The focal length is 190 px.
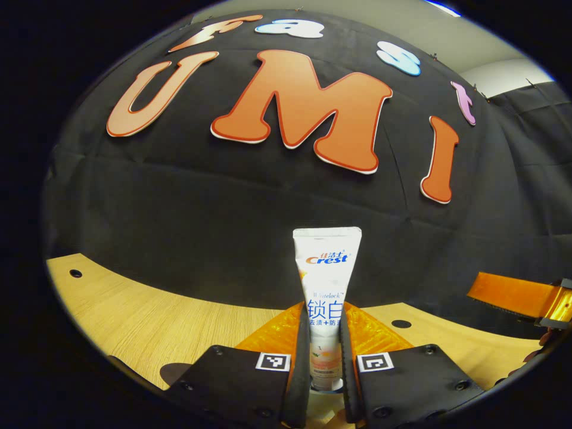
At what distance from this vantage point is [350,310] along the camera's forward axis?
4.44 inches

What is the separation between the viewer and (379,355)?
5.4 cm

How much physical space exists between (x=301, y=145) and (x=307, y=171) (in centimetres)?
6.5

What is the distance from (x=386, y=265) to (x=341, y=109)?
0.464 metres

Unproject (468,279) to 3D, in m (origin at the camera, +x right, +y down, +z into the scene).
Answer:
(0.708, 0.301, 0.455)

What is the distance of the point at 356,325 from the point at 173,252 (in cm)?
41.4

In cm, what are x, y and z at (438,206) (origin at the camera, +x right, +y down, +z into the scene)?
(44.7, -3.1, 43.4)

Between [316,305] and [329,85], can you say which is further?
[329,85]

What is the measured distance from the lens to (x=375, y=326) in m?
0.087

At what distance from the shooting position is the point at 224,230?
384 mm

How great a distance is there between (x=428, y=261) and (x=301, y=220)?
0.431m

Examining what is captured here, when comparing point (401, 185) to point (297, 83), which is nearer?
point (297, 83)

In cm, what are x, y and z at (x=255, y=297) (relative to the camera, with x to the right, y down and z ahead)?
(-8.1, 22.0, 41.1)

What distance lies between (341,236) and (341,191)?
0.314m

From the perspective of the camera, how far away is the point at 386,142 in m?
0.397

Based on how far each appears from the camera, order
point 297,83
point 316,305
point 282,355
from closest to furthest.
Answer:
point 282,355 < point 316,305 < point 297,83

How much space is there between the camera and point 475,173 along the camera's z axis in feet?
1.403

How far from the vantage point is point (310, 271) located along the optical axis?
4.55 inches

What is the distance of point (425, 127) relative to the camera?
0.395 metres

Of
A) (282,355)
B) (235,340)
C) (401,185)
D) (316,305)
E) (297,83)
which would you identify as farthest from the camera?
(401,185)

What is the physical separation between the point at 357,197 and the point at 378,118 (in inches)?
9.52

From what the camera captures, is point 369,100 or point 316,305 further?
point 369,100

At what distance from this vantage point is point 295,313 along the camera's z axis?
11.5cm
